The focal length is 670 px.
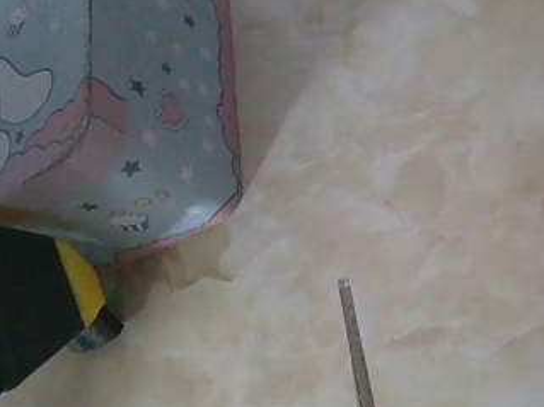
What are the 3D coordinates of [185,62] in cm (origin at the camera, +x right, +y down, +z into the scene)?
(-3.3, -5.5, 27.8)

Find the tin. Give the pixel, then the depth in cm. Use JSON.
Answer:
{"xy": [57, 79], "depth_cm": 24.4}

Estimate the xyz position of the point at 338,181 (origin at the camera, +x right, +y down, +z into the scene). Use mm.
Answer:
(25, -8, 251)

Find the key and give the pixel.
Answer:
(364, 368)

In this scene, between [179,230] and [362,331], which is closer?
[362,331]

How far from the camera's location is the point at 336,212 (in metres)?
0.25

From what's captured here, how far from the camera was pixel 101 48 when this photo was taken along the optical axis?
24.3 cm

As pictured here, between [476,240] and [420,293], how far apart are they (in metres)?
0.03

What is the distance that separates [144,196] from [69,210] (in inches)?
1.05

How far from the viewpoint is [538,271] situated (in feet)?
0.62

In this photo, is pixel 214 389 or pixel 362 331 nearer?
pixel 362 331

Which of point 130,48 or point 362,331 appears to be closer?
point 362,331

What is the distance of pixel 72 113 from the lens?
9.12 inches

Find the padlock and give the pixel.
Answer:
(94, 339)

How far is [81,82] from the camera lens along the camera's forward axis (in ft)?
0.77

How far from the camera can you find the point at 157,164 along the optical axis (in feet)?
0.82

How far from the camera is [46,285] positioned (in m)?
0.26

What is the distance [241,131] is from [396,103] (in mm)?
77

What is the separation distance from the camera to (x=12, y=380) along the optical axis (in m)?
0.23

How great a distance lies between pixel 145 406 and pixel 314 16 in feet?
0.58
